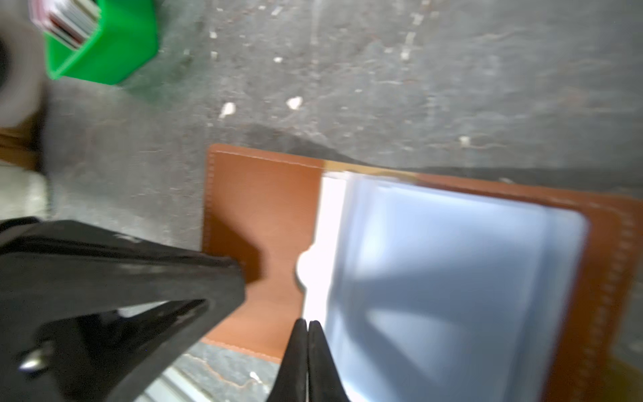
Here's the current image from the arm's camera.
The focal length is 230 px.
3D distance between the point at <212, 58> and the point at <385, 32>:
11.5 cm.
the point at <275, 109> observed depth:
13.3 cm.
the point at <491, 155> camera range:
8.7 cm.
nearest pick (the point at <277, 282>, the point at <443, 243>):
The point at <443, 243>.
